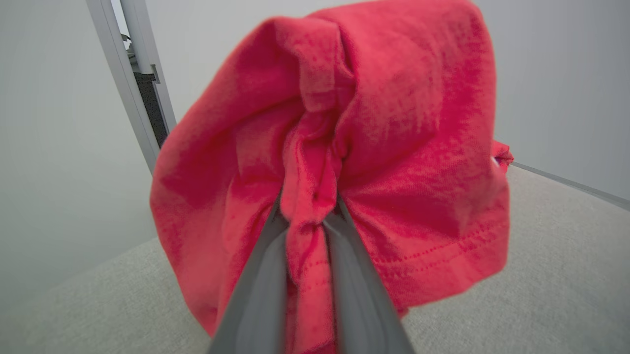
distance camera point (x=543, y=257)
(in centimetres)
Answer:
25.8 centimetres.
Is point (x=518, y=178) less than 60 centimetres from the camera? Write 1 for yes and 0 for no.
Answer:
1
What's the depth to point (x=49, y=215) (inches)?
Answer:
15.4 inches.
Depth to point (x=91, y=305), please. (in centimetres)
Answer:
20.6 centimetres.
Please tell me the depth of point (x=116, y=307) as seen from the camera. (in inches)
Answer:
8.0 inches.
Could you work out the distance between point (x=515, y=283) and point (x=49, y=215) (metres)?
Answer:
0.678 metres.
